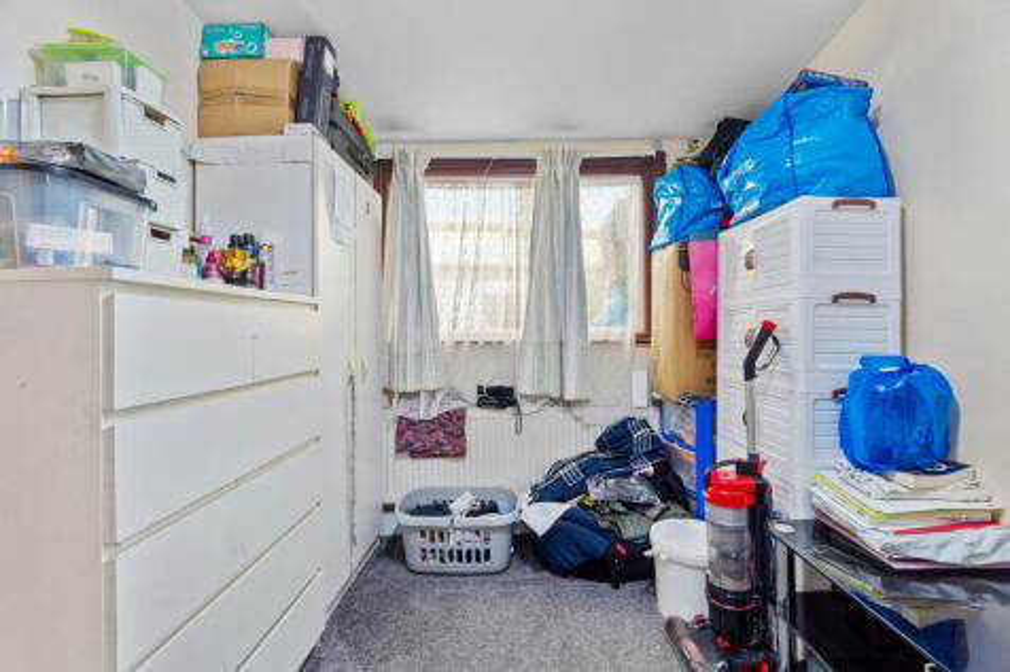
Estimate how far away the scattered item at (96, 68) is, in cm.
101.5
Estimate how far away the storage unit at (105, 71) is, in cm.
104.0
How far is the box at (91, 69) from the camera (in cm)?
104.0
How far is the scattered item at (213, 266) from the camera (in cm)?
120.0
